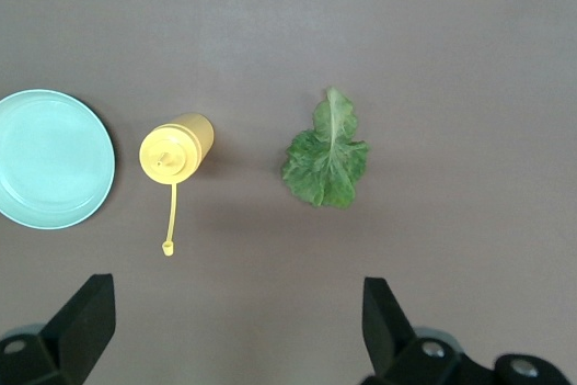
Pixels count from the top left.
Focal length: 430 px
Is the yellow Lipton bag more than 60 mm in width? This photo doesn't show any yellow Lipton bag.
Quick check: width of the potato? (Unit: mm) I can't see the potato here.
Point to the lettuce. (325, 158)
